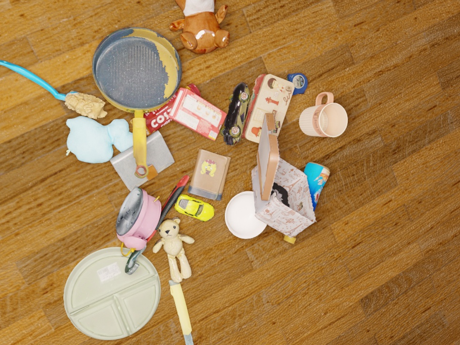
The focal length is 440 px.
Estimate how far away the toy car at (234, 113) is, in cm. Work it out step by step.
Edges: (243, 82), (229, 145)
Actual span ≈ 15.8 cm
Span in pixels = √((243 - 229)² + (145 - 82)²) = 65 px
Distance from the camera = focal length × actual span / span in pixels = 440 × 15.8 / 65 = 107.0 cm
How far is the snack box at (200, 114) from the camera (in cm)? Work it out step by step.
Edges: (173, 101), (221, 125)
Actual span ≈ 12.6 cm
Span in pixels = √((221 - 173)² + (125 - 101)²) = 54 px
Distance from the camera = focal length × actual span / span in pixels = 440 × 12.6 / 54 = 102.7 cm
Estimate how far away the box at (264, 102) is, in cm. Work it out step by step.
Edges: (277, 76), (255, 142)
Actual span ≈ 17.6 cm
Span in pixels = √((277 - 255)² + (142 - 76)²) = 70 px
Distance from the camera = focal length × actual span / span in pixels = 440 × 17.6 / 70 = 110.6 cm
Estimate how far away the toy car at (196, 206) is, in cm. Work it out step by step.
Edges: (176, 201), (213, 215)
Actual span ≈ 9.8 cm
Span in pixels = √((213 - 176)² + (215 - 201)²) = 40 px
Distance from the camera = focal length × actual span / span in pixels = 440 × 9.8 / 40 = 107.8 cm
